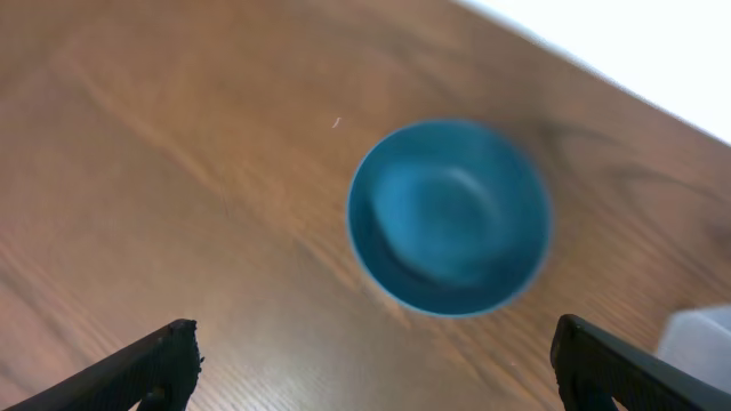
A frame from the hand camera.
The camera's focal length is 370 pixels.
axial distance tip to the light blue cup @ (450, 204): 26 centimetres
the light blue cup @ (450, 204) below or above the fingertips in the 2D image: Above
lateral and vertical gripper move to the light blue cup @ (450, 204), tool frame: Right 8 centimetres / down 9 centimetres
